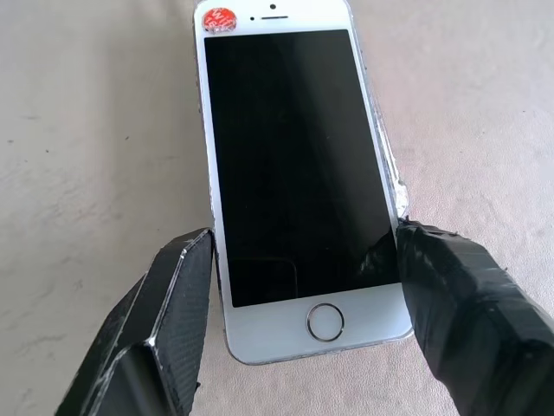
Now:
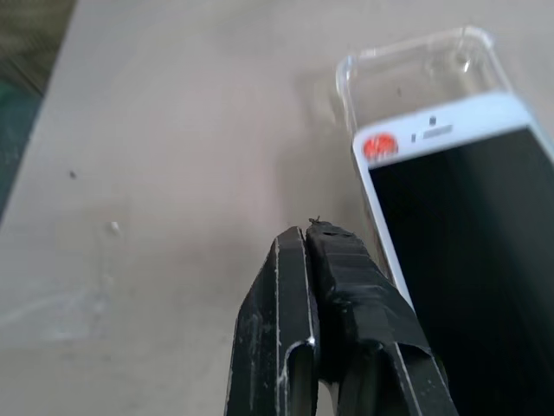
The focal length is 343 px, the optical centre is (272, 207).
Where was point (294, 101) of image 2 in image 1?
[125, 13]
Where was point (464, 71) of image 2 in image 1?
out of view
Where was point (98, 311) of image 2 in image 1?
out of view
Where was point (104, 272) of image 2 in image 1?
out of view
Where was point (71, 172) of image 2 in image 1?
out of view
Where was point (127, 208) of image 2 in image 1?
out of view
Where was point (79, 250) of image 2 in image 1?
out of view
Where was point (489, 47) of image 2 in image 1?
out of view
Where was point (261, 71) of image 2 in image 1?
out of view
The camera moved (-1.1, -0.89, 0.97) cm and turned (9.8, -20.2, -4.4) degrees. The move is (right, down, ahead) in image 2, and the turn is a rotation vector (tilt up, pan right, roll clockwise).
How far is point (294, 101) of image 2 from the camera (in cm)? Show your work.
Same point in image 1: (125, 13)
Lens distortion: small
Corrected for the turn = (125, 13) rotated by (-9.8, 20.2, 4.4) degrees = (270, 90)
Shift in x = 270 - 294 = -24 px
Pixels from centre = 270 - 272 = -2 px
Depth = (focal length * move right - pixels from centre * move ahead) / shift = (343 * (-1.1) - (-2) * 0.97) / (-24) = (-377.3 - (-1.94)) / (-24) = -375.36 / (-24) = 15.6 cm
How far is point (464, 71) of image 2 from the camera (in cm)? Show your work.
Same point in image 1: out of view, so can't triangulate
Estimated depth ≈ 13.6 cm
